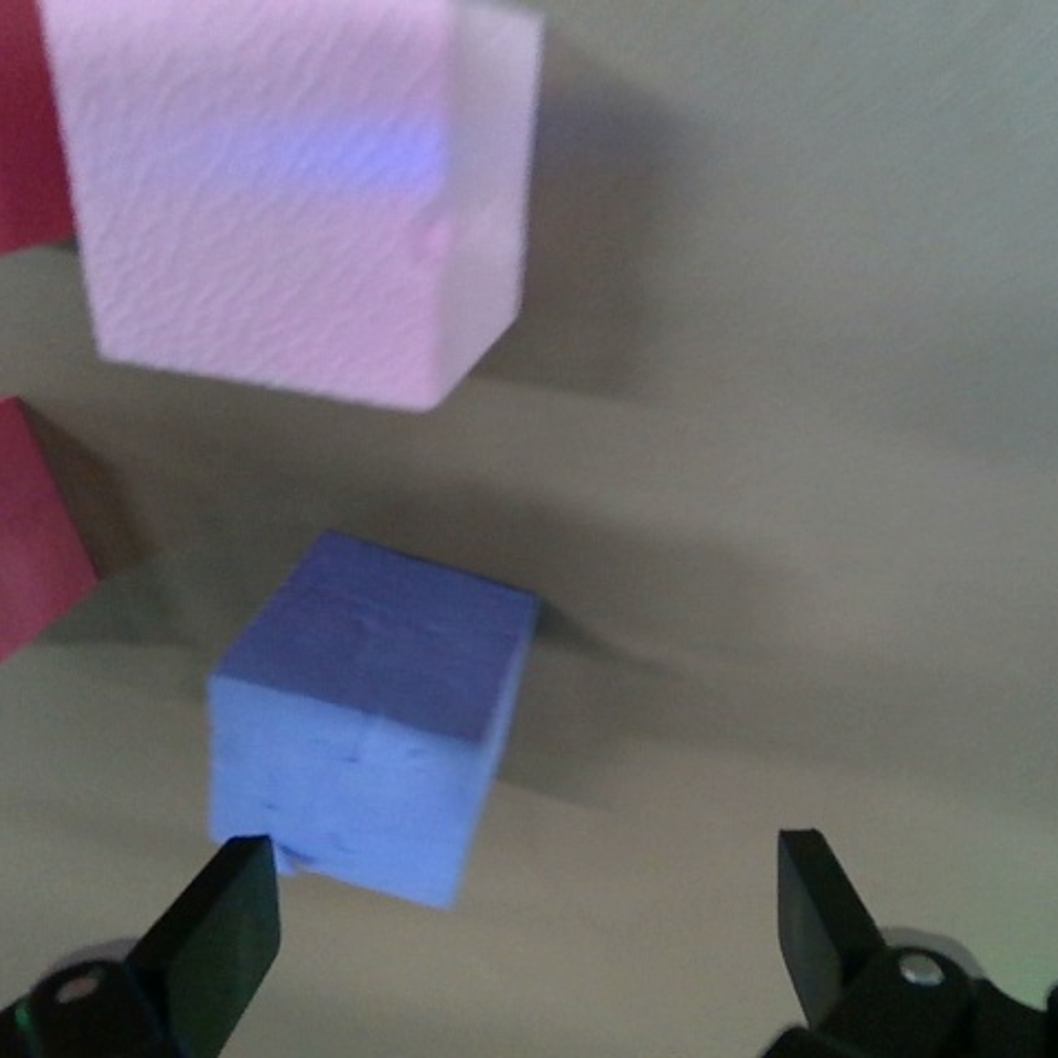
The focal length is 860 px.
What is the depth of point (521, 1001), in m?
0.32
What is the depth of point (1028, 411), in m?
0.19
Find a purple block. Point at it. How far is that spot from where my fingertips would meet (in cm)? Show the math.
Where the fingertips would meet: pixel (528, 843), depth ≈ 16.4 cm
Purple block: pixel (362, 704), depth ≈ 17.8 cm
Ahead = object depth - fingertip depth = 17.8 - 16.4 = 1.4 cm
Right of the fingertips ≈ -3.6 cm
Down from the fingertips ≈ -2.4 cm
Total distance = √(ahead² + right² + down²) = √(1.4² + (-3.6)² + (-2.4)²) = 4.5 cm
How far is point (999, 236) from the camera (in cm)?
17.0
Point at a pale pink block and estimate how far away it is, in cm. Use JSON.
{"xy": [303, 170], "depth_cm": 12.3}
